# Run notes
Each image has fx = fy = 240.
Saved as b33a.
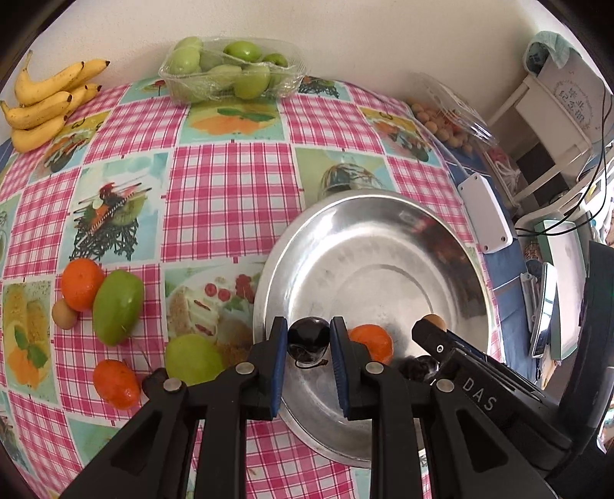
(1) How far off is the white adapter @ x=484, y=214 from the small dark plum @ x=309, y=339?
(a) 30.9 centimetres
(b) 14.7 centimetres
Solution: (a)
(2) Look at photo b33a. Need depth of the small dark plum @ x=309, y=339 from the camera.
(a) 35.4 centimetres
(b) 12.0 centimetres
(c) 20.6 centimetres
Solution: (b)
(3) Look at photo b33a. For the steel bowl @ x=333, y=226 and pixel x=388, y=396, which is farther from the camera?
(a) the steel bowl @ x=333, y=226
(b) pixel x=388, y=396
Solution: (a)
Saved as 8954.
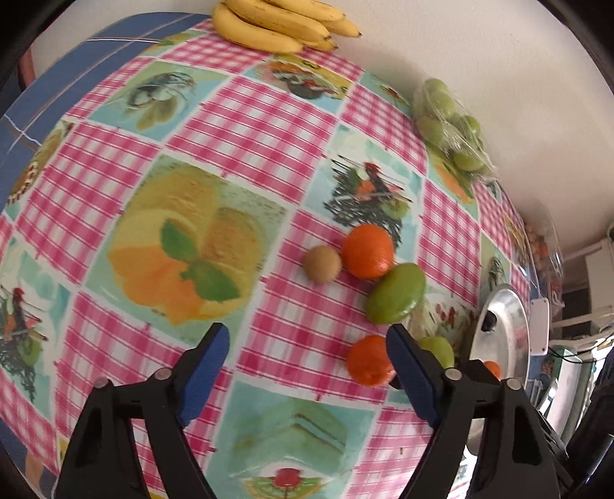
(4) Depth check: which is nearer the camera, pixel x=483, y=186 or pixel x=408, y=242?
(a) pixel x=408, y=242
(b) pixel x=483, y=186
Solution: (a)
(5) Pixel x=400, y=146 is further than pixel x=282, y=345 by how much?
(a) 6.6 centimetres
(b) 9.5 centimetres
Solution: (b)
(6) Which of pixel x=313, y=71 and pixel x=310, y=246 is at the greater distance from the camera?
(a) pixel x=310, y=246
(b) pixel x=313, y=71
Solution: (b)
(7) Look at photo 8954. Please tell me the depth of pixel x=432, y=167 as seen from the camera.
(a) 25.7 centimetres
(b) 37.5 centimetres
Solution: (a)
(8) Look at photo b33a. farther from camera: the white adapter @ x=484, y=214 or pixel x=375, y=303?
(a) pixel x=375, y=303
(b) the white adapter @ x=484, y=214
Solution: (b)
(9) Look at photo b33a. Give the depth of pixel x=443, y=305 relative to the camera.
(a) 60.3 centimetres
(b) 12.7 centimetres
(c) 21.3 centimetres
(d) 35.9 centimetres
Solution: (c)
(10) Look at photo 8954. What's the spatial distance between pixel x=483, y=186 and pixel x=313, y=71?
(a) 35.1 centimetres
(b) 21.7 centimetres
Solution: (a)
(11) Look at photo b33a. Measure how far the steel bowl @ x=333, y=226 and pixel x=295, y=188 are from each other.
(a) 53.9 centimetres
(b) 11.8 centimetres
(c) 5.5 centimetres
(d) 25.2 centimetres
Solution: (c)
